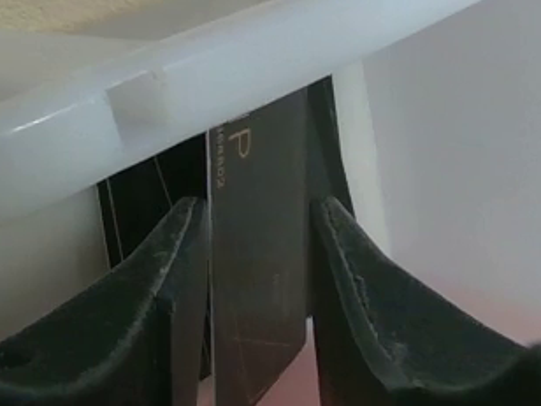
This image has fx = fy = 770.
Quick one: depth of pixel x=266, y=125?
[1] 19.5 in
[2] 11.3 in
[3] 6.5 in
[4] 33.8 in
[3] 6.5 in

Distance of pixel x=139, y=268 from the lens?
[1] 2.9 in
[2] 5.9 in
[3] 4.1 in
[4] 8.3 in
[3] 4.1 in

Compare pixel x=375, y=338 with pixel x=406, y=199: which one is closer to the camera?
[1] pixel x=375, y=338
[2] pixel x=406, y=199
[1] pixel x=375, y=338

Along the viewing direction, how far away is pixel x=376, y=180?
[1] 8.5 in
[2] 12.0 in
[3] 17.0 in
[1] 8.5 in

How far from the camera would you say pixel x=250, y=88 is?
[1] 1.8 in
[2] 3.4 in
[2] 3.4 in

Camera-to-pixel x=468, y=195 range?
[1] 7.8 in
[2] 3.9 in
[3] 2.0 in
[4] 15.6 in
[1] 7.8 in

